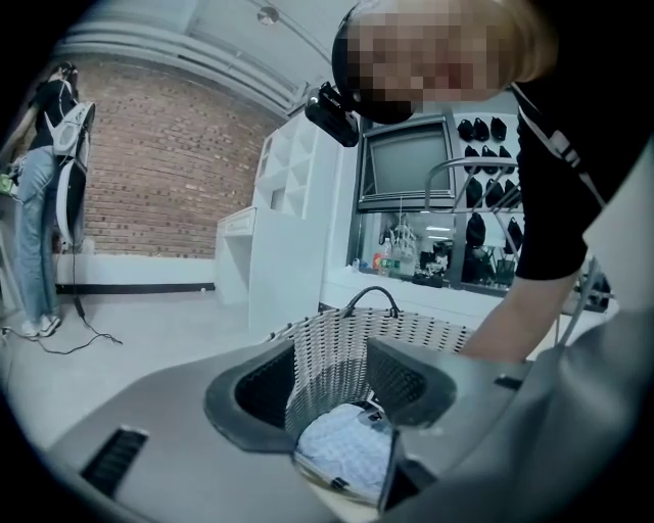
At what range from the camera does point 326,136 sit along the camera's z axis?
106.4cm

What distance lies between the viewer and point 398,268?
4.624 ft

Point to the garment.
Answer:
(343, 448)

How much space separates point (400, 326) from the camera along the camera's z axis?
1.119 ft

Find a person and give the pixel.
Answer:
(40, 204)

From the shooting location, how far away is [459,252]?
34.94 inches

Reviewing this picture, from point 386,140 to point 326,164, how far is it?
0.860 m

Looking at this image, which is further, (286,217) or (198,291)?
(198,291)

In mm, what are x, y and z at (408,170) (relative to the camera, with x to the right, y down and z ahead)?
(806, -927, 1311)

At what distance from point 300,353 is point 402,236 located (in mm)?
1437

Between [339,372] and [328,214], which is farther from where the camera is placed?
[328,214]

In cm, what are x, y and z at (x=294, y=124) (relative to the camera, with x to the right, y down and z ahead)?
(-34.8, -144.6, 127.0)

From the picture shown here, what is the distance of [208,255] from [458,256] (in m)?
2.292

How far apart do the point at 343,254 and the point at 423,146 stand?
4.432ft

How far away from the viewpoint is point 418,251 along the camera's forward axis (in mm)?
1295

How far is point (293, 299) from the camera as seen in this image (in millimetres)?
1034

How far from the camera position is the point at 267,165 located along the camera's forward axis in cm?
143.7

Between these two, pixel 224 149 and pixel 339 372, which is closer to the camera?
pixel 339 372

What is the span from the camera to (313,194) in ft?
3.459
